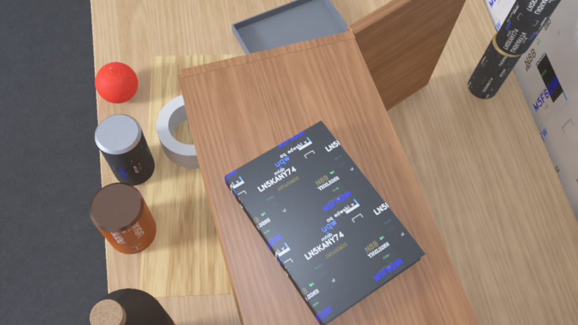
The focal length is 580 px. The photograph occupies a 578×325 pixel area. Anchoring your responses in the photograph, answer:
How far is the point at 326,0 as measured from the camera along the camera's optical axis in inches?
42.91

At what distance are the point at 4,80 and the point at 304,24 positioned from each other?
1.239 m

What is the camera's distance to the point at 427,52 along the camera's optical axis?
898mm

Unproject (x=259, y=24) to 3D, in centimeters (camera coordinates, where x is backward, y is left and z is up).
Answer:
(-107.0, 5.4, 25.6)

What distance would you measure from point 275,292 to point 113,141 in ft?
1.277

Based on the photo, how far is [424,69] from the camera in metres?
0.953

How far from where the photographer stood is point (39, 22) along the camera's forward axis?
1.975m

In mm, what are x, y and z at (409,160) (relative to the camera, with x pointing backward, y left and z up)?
(-965, -201, 3)

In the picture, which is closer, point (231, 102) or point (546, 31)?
point (231, 102)

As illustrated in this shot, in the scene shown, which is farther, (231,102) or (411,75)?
(411,75)

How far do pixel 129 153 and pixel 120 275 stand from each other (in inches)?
7.34

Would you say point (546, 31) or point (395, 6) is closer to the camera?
point (395, 6)

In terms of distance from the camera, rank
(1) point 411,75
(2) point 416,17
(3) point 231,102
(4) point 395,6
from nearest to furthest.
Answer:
(3) point 231,102, (4) point 395,6, (2) point 416,17, (1) point 411,75

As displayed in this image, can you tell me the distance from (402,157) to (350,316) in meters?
0.181

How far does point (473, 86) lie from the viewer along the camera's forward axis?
100.8cm

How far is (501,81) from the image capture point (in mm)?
971

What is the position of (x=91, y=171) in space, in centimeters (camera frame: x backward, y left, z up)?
(-174.6, 59.4, -2.6)

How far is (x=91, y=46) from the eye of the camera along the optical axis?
6.369 ft

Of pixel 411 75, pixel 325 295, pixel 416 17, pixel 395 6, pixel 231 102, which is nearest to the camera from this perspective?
pixel 325 295

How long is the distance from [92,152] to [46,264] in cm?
35.8

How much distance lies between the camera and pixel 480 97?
3.325 ft

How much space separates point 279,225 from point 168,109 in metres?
0.439

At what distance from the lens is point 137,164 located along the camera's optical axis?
0.866 m
